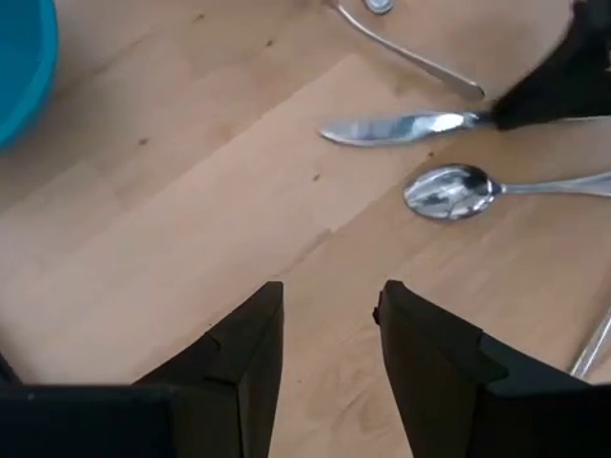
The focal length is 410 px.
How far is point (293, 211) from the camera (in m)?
0.28
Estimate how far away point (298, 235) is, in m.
0.28
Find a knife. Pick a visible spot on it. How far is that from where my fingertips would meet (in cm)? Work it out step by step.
Where the fingertips would meet: at (334, 305), depth: about 11.0 cm
Knife: at (396, 127), depth: about 29.3 cm
Ahead = object depth - fingertip depth = 29.3 - 11.0 = 18.3 cm
Right of the fingertips: about 6.1 cm
Down from the fingertips: about -9.4 cm
Straight-line distance = sqrt(ahead^2 + right^2 + down^2) = sqrt(18.3^2 + 6.1^2 + (-9.4)^2) = 21.5 cm
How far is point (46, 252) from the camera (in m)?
0.26
